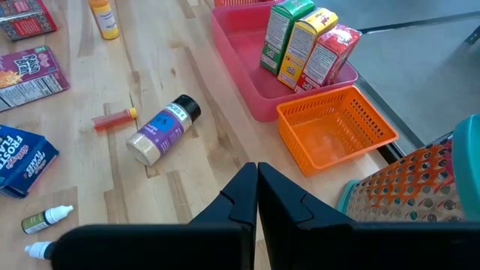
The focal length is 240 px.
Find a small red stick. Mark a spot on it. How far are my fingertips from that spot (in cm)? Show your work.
Where the fingertips would meet: pixel (261, 175), depth ~ 10.9 cm
Small red stick: pixel (112, 118), depth ~ 36.9 cm
Ahead = object depth - fingertip depth = 36.9 - 10.9 = 26.0 cm
Right of the fingertips ~ -20.1 cm
Down from the fingertips ~ -4.2 cm
Total distance = sqrt(ahead**2 + right**2 + down**2) = sqrt(26.0**2 + (-20.1)**2 + (-4.2)**2) = 33.1 cm
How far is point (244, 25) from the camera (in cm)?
52.9
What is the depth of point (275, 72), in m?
0.469
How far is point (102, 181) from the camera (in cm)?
32.7
